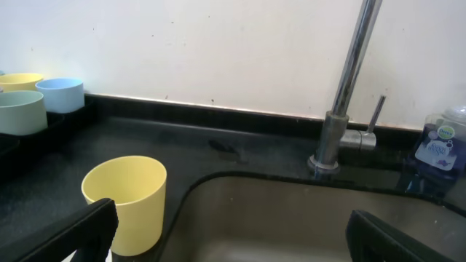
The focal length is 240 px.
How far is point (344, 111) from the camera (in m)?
0.386
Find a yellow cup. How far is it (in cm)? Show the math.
Pixel: (127, 179)
Edge pixels: (112, 159), (155, 243)
Span in pixels = √((155 − 112)² + (243 − 159)²) = 94 px
Physical span ≈ 9.8 cm
Distance from the camera = focal length × physical span ÷ span in pixels = 240 × 9.8 ÷ 94 = 25.0 cm
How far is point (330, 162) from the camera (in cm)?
42.3
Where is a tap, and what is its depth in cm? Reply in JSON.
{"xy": [337, 137], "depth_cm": 39.8}
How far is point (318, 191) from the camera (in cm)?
39.7
